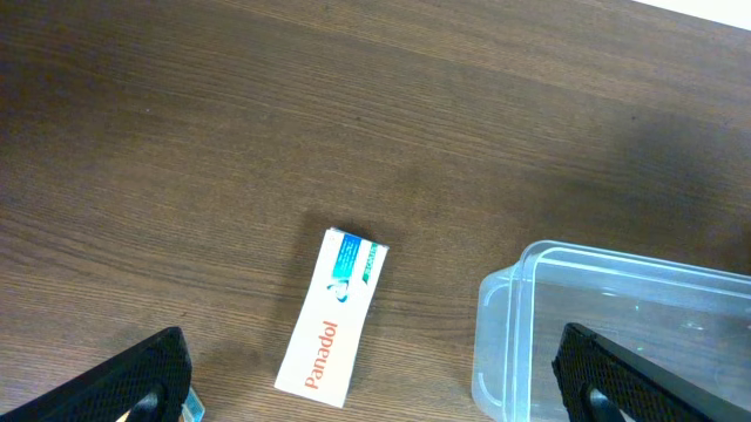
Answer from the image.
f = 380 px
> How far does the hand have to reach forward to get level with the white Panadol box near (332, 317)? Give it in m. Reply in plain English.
Around 0.147 m to go.
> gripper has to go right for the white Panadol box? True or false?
false
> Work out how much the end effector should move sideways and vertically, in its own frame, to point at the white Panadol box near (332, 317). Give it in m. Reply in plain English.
It's 0.032 m left and 0.121 m down.
